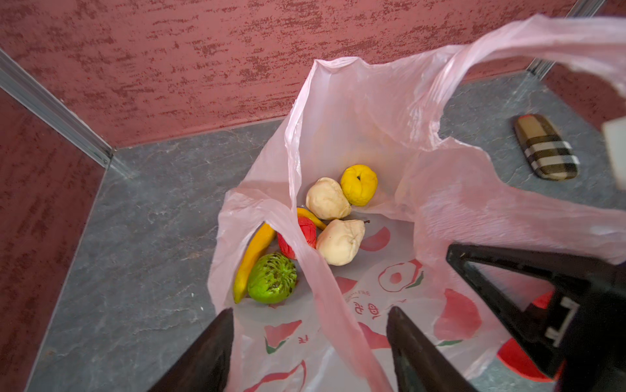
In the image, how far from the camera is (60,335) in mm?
354

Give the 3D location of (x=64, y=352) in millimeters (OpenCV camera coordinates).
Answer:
(-384, 231, 342)

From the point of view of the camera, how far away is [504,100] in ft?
1.801

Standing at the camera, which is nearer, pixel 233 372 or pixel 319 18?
pixel 233 372

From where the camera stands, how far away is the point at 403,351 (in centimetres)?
8.1

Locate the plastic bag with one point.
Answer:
[373,112]

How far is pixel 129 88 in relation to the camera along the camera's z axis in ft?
1.556

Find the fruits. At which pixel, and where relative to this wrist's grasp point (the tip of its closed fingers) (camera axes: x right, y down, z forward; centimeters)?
(326, 198), offset (2.8, -4.4, 29.4)

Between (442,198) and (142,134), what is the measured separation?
0.685m

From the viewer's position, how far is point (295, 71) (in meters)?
0.512

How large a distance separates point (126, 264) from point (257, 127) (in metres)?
0.384

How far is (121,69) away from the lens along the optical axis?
44.2cm

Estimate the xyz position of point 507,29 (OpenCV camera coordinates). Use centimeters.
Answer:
(7.8, -6.1, 8.6)

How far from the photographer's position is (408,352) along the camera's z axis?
3.05 inches

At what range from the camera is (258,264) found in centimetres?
34.2

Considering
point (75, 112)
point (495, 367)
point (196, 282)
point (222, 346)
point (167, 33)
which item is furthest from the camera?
point (75, 112)

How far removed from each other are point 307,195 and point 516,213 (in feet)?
0.990

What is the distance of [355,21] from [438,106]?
416 millimetres

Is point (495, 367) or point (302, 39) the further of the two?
point (302, 39)
